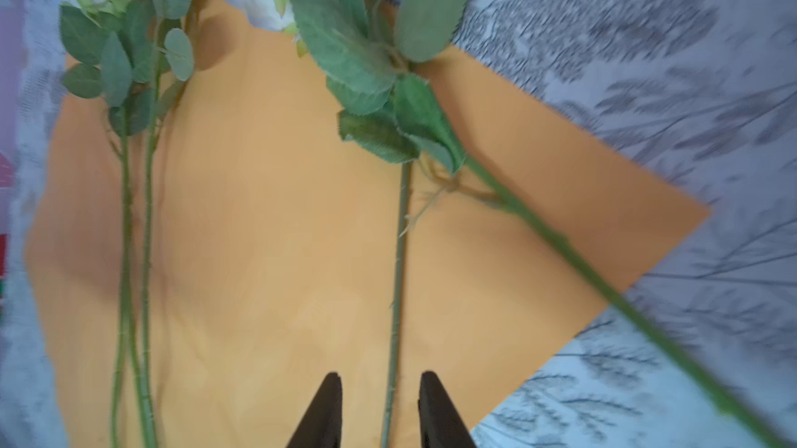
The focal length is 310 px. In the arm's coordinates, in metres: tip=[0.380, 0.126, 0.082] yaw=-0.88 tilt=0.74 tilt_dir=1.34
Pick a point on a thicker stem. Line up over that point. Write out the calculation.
Thicker stem: pixel (407, 165)
Spot straight below the gripper: (442, 337)
Offset right in the picture ≈ -0.016 m
Offset up in the picture ≈ 0.084 m
Picture right, in the arm's axes = (cos(yaw), sin(yaw)) = (cos(-0.88), sin(-0.88)) = (0.637, -0.771)
Picture up, in the arm's axes = (-sin(yaw), cos(yaw)) = (0.771, 0.637)
Move = offset right × picture right + offset up × picture up = -0.016 × (0.637, -0.771) + 0.084 × (0.771, 0.637) = (0.055, 0.066) m
Goal = tip + move = (0.380, 0.126) + (0.055, 0.066) = (0.435, 0.192) m
Length of the move = √(0.055² + 0.066²) = 0.086 m
Lined up already (within 0.02 m)? 0.086 ≥ 0.02, so no
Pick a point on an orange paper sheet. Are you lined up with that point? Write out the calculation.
Orange paper sheet: pixel (277, 202)
Spot straight below the gripper: (442, 337)
Offset right in the picture ≈ -0.116 m
Offset up in the picture ≈ 0.073 m
Picture right, in the arm's axes = (cos(yaw), sin(yaw)) = (cos(-0.88), sin(-0.88)) = (0.637, -0.771)
Picture up, in the arm's axes = (-sin(yaw), cos(yaw)) = (0.771, 0.637)
Move = offset right × picture right + offset up × picture up = -0.116 × (0.637, -0.771) + 0.073 × (0.771, 0.637) = (-0.018, 0.136) m
Goal = tip + move = (0.380, 0.126) + (-0.018, 0.136) = (0.362, 0.262) m
Length of the move = √((-0.018)² + 0.136²) = 0.137 m
Lined up (within 0.02 m)? 0.137 ≥ 0.02, so no
